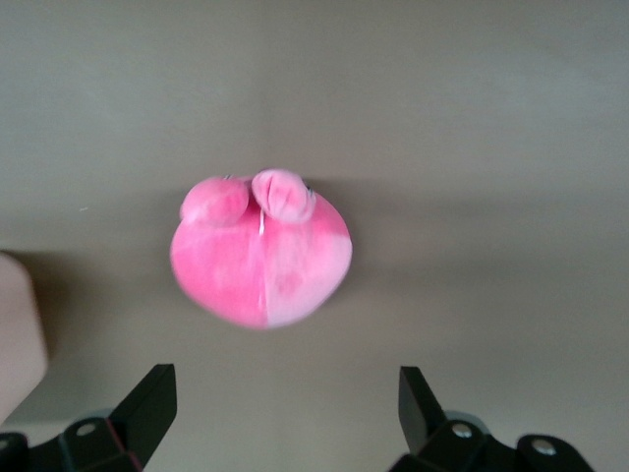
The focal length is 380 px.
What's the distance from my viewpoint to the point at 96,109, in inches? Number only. 17.2
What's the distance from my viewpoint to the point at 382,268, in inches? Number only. 19.4
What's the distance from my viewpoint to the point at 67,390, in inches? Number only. 20.7
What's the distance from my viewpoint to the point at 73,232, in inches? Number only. 18.6
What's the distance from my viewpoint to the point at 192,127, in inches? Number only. 17.5
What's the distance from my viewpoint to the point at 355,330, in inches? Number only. 20.2
